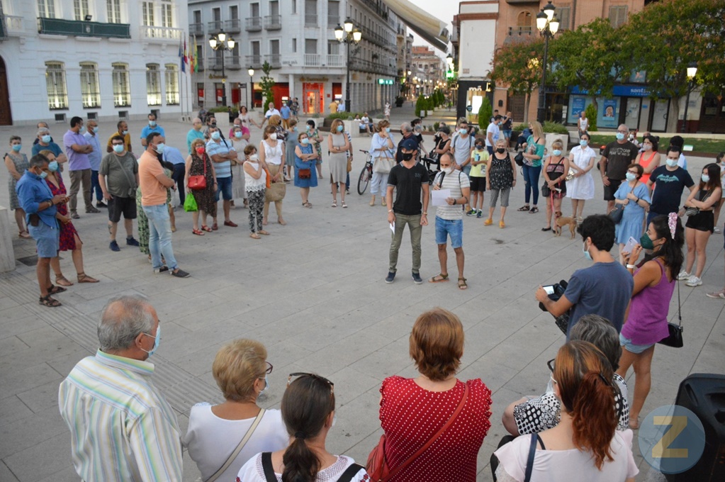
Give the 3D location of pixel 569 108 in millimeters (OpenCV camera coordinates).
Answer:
(14826, -9472, 41140)

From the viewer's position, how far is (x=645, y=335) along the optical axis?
4409 millimetres

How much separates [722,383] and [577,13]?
41.8m

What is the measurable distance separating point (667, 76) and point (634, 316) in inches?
1320

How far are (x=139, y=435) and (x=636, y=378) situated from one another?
12.6 ft

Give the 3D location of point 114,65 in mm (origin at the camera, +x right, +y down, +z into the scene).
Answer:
(-16676, -11796, 38628)

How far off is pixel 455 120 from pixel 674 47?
18542 millimetres

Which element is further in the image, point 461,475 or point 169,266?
point 169,266

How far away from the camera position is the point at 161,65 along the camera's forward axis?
41313 mm

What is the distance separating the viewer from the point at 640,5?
38540 millimetres

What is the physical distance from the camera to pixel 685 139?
23348mm

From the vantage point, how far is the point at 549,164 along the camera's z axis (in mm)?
10669

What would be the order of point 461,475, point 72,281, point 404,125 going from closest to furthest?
point 461,475
point 72,281
point 404,125

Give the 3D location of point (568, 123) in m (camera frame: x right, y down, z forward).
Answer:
(14.78, -8.44, 41.30)

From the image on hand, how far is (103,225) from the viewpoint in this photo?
10901 mm

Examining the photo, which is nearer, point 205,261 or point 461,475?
point 461,475

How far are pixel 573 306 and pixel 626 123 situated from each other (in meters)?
39.5

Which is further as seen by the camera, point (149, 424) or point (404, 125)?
point (404, 125)

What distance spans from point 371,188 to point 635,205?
21.5 feet

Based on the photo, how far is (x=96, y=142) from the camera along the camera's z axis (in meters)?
11.8

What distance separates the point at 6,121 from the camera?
3301cm

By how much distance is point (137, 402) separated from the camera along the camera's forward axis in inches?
95.2

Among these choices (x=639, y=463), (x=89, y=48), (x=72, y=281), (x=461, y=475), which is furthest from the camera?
(x=89, y=48)
